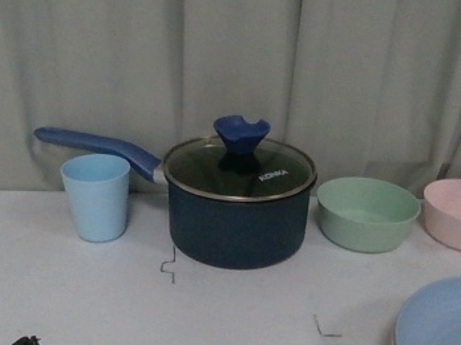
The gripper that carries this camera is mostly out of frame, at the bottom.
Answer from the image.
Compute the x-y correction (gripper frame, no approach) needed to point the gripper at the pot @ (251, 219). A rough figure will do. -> 44 mm to the right, 189 mm down
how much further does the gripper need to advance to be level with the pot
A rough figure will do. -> 391 mm
